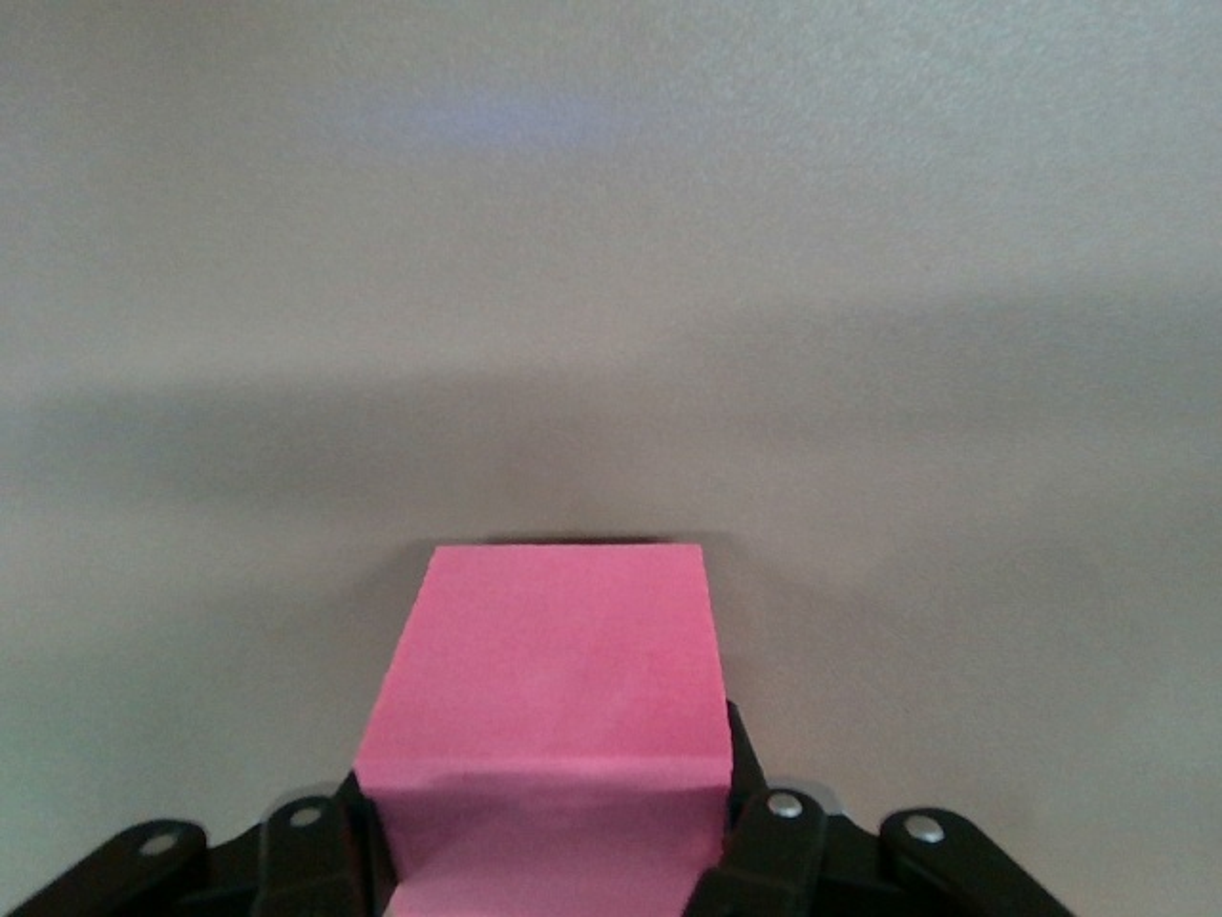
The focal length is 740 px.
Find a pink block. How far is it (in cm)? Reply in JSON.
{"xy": [545, 753], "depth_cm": 11.2}
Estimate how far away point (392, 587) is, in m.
0.192
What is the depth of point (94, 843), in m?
0.225
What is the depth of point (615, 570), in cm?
15.3
